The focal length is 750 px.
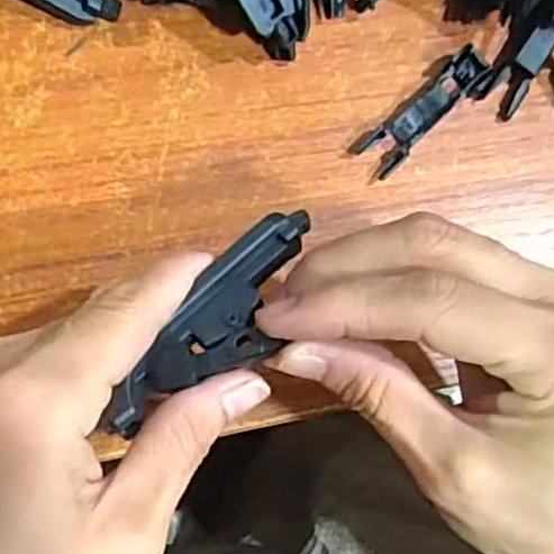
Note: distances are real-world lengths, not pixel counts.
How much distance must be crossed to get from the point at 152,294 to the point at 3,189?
0.089 metres

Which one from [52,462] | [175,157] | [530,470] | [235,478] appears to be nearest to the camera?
[52,462]

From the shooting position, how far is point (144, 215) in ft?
0.806

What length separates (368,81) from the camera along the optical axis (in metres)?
0.264

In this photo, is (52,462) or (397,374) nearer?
(52,462)

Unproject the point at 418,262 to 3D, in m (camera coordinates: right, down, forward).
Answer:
(0.034, -0.003, 0.179)

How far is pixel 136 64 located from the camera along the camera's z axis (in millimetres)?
252

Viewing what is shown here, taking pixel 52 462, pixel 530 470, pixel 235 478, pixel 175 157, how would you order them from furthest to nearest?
pixel 235 478 > pixel 175 157 > pixel 530 470 > pixel 52 462

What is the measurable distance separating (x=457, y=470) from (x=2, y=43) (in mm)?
190

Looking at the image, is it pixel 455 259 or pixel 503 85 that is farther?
pixel 503 85

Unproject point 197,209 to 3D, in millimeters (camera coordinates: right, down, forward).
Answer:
(-26, -22, 249)

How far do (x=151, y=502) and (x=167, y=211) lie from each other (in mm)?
107

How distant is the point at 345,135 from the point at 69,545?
0.535 feet

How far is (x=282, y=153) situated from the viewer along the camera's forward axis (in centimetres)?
25.6

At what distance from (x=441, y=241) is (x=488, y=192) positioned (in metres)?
0.097

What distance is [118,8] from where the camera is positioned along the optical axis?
0.250m

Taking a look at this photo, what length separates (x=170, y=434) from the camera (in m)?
0.179

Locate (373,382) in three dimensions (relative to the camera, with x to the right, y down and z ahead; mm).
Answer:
(24, 26, 185)

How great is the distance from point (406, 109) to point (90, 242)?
115 mm

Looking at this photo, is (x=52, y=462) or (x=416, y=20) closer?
(x=52, y=462)

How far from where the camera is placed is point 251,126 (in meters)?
0.255

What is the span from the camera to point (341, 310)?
6.88 inches

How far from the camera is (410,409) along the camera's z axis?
0.606ft
